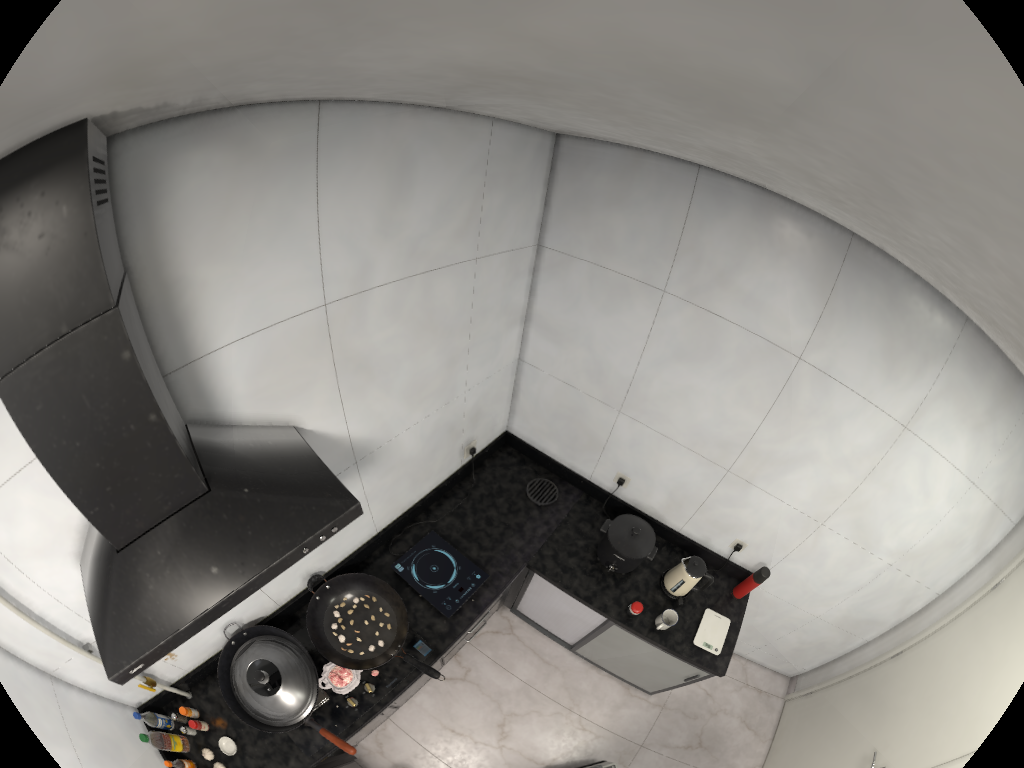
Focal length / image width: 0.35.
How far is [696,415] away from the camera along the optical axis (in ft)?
4.44

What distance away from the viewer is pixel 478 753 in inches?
47.79

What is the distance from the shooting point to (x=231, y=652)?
2.552 ft

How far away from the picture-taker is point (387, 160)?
2.388 feet

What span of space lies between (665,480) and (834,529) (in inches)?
36.30

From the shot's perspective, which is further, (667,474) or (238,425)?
(667,474)

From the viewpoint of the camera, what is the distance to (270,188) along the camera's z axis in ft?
1.76

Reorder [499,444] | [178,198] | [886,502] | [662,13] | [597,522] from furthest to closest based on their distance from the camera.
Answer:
[499,444] > [597,522] > [886,502] > [178,198] > [662,13]

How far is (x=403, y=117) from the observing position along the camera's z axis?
0.69 m

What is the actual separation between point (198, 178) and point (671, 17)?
74.8 cm

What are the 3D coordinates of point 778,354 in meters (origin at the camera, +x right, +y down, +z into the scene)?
(0.966, -0.107, 1.041)

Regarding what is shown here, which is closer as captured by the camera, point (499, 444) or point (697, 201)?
point (697, 201)

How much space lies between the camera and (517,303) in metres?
1.57

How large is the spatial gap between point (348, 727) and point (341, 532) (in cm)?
82.9

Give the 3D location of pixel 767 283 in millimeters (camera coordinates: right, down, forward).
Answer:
(877, -345, 974)

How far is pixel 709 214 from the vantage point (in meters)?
1.00

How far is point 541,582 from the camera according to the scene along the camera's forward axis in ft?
5.32

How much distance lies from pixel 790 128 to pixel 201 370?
106.8 centimetres

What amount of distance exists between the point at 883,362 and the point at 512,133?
5.044 feet

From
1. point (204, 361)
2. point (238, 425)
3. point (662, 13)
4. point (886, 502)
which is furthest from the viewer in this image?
point (886, 502)

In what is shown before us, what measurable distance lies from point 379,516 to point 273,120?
4.808 ft

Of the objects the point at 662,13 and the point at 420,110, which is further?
the point at 420,110

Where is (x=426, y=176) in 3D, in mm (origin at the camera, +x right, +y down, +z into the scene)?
(-235, -571, 849)
